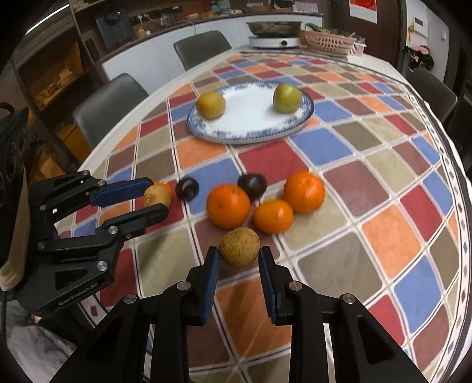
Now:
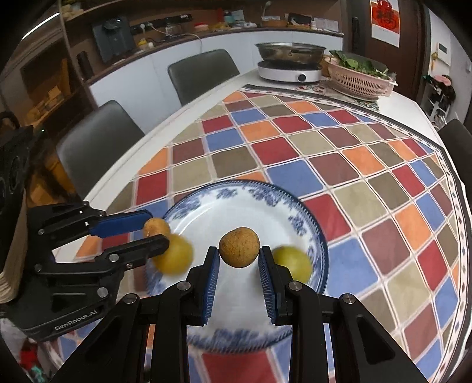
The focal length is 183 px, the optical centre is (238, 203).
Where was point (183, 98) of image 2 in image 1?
[188, 66]
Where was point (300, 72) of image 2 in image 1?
[282, 39]
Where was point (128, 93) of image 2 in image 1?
[135, 69]
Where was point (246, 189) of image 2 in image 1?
[253, 84]
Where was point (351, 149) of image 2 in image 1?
[322, 73]
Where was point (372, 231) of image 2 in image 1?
[341, 99]
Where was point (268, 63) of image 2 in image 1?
[257, 36]
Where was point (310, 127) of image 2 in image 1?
[292, 65]
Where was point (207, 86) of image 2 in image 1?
[207, 58]
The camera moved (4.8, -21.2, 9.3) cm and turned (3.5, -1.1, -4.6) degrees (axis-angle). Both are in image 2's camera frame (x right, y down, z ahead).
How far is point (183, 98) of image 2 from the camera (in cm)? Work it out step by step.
In image 1: (188, 66)
Lens distortion: too large to triangulate
Depth ≈ 64.6 cm
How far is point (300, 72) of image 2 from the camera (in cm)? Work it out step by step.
In image 1: (282, 39)
Lens distortion: too large to triangulate
Depth ≈ 45.7 cm
